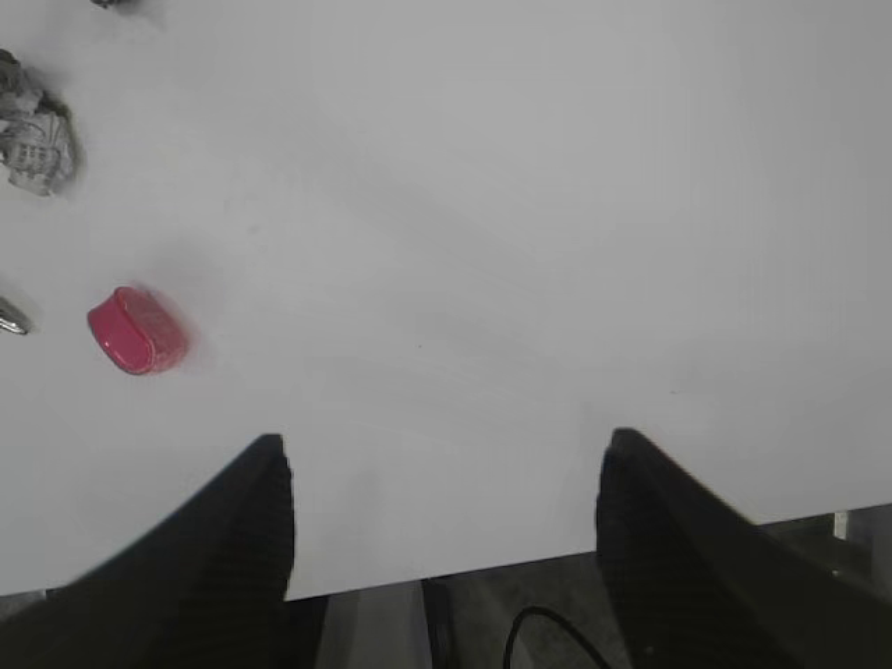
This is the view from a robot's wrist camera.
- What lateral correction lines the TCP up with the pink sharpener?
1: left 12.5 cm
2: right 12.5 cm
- 1: left 12.5 cm
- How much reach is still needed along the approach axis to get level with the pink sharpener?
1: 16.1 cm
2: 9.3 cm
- 1: 16.1 cm
